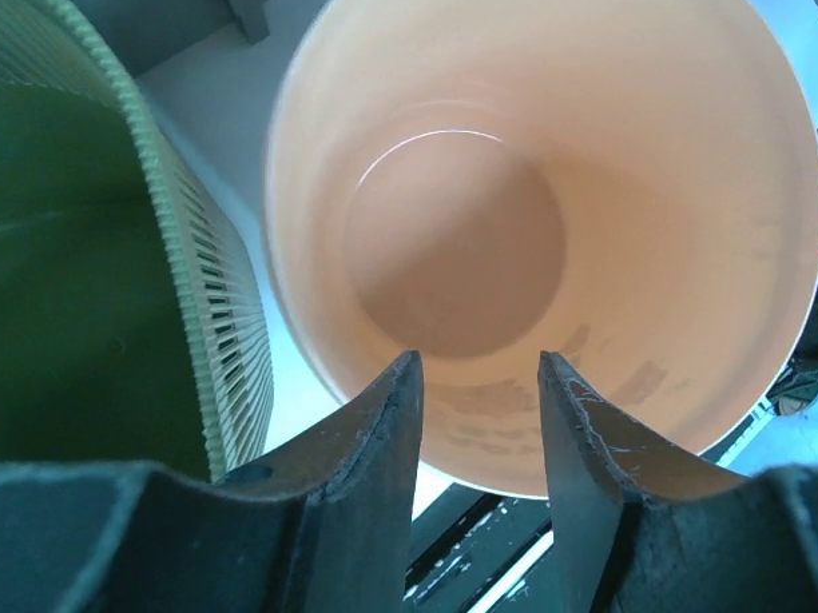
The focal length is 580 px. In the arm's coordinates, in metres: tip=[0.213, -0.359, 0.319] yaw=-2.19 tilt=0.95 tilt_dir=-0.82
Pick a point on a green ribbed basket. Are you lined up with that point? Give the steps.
Green ribbed basket: pixel (95, 358)
Spot straight below the gripper: (383, 333)
Offset right in the picture ≈ -0.198 m
Offset up in the picture ≈ -0.015 m
Picture right, in the arm's axes = (cos(yaw), sin(yaw)) = (cos(-2.19), sin(-2.19)) = (-0.580, -0.814)
Picture up, in the arm's axes = (-sin(yaw), cos(yaw)) = (0.814, -0.580)
Move = offset right × picture right + offset up × picture up = -0.198 × (-0.580, -0.814) + (-0.015) × (0.814, -0.580) = (0.103, 0.170) m
New position = tip + move = (0.213, -0.359) + (0.103, 0.170) = (0.316, -0.189) m
Distance to move = √(0.103² + 0.170²) = 0.199 m
Lined up (within 0.02 m)? 0.199 ≥ 0.02, so no
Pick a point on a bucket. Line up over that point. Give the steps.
Bucket: pixel (544, 186)
Spot straight below the gripper: (383, 333)
Offset right in the picture ≈ 0.120 m
Offset up in the picture ≈ 0.111 m
Picture right, in the arm's axes = (cos(yaw), sin(yaw)) = (cos(-2.19), sin(-2.19)) = (-0.580, -0.814)
Picture up, in the arm's axes = (-sin(yaw), cos(yaw)) = (0.814, -0.580)
Move = offset right × picture right + offset up × picture up = 0.120 × (-0.580, -0.814) + 0.111 × (0.814, -0.580) = (0.021, -0.162) m
New position = tip + move = (0.213, -0.359) + (0.021, -0.162) = (0.234, -0.521) m
Distance to move = √(0.021² + (-0.162)²) = 0.163 m
Already lined up (within 0.02 m)? 0.163 ≥ 0.02, so no
